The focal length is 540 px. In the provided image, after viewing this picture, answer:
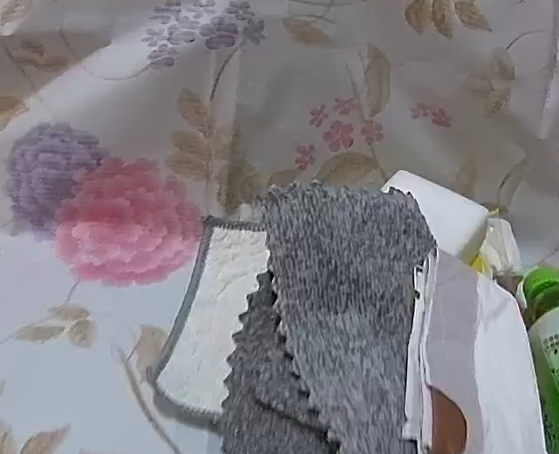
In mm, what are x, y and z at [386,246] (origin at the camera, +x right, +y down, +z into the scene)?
(54, 8, 267)

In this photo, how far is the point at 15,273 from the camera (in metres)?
0.341

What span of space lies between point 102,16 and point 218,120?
10.1 centimetres

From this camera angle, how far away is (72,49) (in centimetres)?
31.9

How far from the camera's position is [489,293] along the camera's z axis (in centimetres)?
26.5

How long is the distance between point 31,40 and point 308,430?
0.288 meters

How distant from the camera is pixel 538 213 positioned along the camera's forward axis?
0.407 metres

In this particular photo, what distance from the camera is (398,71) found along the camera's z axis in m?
0.341

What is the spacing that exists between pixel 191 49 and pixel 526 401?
267 mm

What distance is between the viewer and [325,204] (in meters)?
0.261

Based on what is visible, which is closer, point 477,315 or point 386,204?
point 477,315

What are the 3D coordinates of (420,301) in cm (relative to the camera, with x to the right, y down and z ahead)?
(6.9, 3.4, 25.3)

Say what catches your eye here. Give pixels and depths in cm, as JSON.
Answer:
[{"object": "floral cloth", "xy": [182, 3], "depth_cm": 30.9}, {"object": "grey cloth", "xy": [313, 386], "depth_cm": 21.6}]

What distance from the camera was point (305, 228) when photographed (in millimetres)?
254

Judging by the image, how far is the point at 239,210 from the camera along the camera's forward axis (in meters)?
0.379

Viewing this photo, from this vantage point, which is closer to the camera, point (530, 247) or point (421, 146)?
point (421, 146)

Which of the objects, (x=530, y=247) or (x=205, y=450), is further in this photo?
(x=530, y=247)

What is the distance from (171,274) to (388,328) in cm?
16.2
